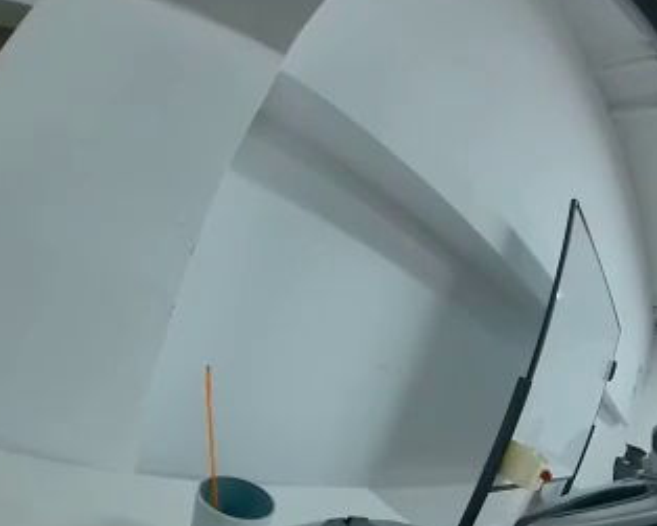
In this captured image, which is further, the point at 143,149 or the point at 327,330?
the point at 327,330

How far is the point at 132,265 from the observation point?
0.404m

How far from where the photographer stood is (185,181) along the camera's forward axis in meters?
0.450

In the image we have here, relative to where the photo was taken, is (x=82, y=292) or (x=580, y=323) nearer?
(x=82, y=292)

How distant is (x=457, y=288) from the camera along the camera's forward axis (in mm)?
1022

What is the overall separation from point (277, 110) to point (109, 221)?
0.424 meters

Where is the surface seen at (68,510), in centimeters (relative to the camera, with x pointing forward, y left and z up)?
(22.9, 31.4, -25.4)

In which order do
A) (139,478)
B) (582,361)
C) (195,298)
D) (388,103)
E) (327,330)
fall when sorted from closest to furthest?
(139,478) < (195,298) < (388,103) < (327,330) < (582,361)

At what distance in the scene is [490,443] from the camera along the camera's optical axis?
3.870ft

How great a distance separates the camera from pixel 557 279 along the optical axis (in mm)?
780

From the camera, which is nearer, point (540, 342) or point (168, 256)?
point (168, 256)

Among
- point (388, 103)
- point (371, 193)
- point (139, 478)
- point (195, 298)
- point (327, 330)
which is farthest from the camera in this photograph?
point (371, 193)

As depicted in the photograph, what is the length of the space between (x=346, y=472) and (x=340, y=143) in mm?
868

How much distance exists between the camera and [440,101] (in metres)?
0.779

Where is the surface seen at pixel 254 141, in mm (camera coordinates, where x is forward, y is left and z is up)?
(698, 156, 265)

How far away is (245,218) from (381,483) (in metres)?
0.885

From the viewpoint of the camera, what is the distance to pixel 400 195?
0.839 meters

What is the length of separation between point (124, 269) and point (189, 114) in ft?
0.786

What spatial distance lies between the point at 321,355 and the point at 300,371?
0.224 ft

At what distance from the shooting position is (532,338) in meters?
1.335

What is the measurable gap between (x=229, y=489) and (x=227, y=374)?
39.0cm

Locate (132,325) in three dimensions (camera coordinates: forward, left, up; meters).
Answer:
(0.396, 0.270, -0.072)

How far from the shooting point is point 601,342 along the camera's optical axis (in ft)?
3.796
